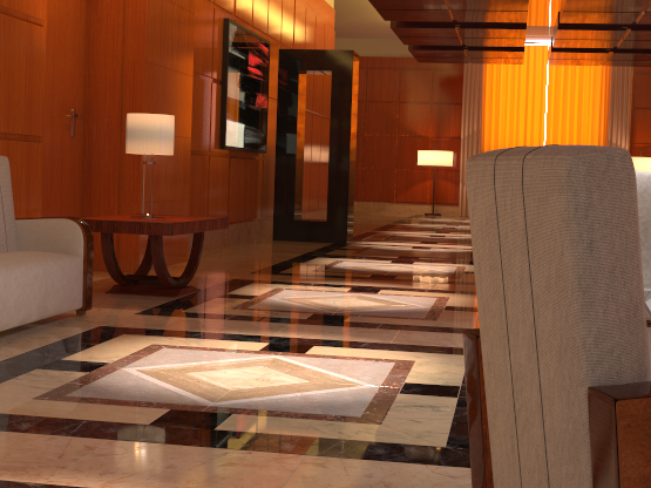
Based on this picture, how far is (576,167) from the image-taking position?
1.66m

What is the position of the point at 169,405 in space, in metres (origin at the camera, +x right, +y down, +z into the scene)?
(-0.59, 0.61, 3.98)

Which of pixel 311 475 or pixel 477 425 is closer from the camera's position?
pixel 477 425

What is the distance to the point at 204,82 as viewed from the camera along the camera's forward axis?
35.8 ft

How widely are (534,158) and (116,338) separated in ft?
13.1

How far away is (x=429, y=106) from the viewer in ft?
80.8

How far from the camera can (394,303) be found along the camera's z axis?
737 centimetres

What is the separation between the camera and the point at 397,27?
1658cm

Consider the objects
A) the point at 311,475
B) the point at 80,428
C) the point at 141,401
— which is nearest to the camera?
the point at 311,475

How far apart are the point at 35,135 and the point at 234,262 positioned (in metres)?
3.37

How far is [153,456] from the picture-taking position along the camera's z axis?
3.27 meters

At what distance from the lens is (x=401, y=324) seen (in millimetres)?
6331

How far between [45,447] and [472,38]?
595 inches

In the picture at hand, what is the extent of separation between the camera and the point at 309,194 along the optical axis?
1678cm

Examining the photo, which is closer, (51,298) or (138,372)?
(138,372)

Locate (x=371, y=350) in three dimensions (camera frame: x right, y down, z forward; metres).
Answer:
(0.24, 0.54, 5.37)

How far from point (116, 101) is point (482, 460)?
7.06m

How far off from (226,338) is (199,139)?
5.56 meters

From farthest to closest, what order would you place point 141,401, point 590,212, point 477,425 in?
1. point 141,401
2. point 477,425
3. point 590,212

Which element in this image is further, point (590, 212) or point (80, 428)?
point (80, 428)

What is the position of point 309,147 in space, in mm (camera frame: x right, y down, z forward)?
(-261, -1551, 16598)

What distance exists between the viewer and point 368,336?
583cm

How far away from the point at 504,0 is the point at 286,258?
5.22m
